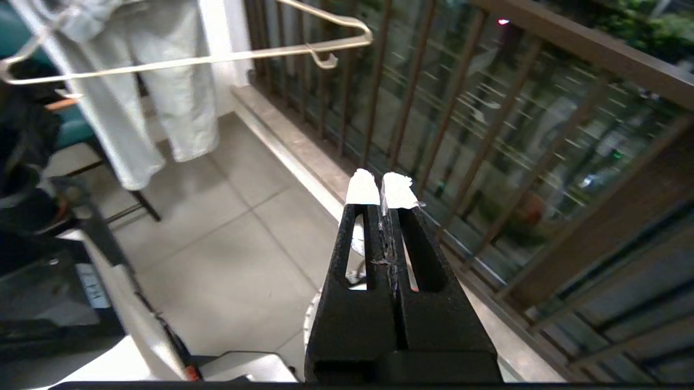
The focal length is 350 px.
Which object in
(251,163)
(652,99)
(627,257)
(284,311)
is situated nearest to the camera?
(652,99)

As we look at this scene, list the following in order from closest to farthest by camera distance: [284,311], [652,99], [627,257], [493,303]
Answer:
[652,99] < [627,257] < [493,303] < [284,311]

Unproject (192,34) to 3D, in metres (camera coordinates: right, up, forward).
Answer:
(-0.456, 0.466, 1.013)

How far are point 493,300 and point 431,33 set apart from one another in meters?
0.803

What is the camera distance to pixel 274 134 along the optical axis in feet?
5.250

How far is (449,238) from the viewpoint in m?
1.186

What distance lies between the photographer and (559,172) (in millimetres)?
748

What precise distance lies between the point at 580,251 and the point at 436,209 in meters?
0.444

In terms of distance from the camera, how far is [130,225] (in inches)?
61.66

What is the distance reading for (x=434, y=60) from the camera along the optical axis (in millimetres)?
854

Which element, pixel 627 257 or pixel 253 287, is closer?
pixel 627 257

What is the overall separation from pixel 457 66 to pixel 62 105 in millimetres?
1186

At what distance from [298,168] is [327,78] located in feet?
1.699

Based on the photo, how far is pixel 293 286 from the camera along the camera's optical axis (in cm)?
143.0

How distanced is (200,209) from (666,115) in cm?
162.8

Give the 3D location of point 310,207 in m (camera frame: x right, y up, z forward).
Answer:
(-0.187, -0.059, 1.672)

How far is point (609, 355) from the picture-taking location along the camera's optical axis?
85.5cm

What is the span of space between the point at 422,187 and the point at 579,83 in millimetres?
564

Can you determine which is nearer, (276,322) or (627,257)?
(627,257)

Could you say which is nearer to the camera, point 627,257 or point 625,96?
point 625,96

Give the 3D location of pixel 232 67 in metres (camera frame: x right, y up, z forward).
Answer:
(-0.562, 0.612, 1.683)

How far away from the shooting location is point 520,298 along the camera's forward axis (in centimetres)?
104.1

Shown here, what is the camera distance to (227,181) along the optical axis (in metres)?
1.749
